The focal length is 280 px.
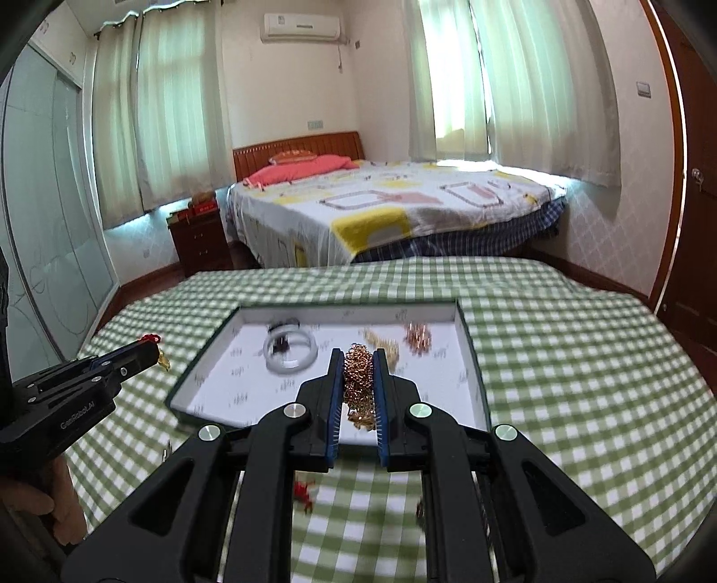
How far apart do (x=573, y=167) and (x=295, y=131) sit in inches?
96.06

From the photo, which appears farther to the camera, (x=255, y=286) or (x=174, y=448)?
(x=255, y=286)

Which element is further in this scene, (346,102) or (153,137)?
(346,102)

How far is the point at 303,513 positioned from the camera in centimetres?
16.6

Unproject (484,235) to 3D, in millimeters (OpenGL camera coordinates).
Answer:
(456, 195, -915)

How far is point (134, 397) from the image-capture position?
0.908ft

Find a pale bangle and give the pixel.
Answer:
(291,350)

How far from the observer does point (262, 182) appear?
194.8 cm

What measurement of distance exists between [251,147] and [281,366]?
8.237ft

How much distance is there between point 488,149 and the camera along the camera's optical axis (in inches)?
60.59

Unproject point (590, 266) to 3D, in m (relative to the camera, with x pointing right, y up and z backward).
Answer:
(1.391, 0.136, -1.219)

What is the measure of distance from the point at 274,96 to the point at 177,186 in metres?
1.27

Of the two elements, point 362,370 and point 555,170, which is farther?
point 555,170

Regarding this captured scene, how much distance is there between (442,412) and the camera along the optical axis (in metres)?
0.07

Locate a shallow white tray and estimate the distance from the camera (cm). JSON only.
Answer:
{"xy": [210, 359], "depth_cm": 32.7}

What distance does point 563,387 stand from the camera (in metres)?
0.23

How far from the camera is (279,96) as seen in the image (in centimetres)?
217.5

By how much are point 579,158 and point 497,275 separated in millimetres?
1259

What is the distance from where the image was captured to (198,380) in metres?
0.29
